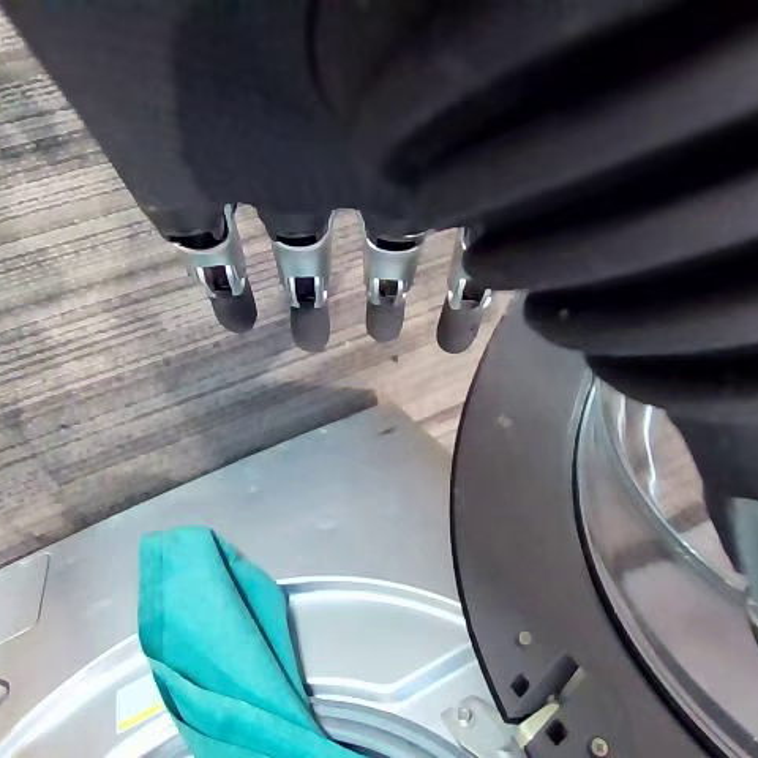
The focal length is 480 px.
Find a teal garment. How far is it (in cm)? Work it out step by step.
Location: (212, 615)
Edges: (158, 688), (287, 630)
Apparent span = √((287 - 158)² + (688 - 630)²) = 141 px
True span ≈ 8.9 cm
Depth = focal length × true span / apparent span = 480 × 8.9 / 141 = 30.3 cm
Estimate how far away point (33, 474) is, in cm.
46.8
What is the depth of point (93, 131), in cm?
6.7
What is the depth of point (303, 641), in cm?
31.9
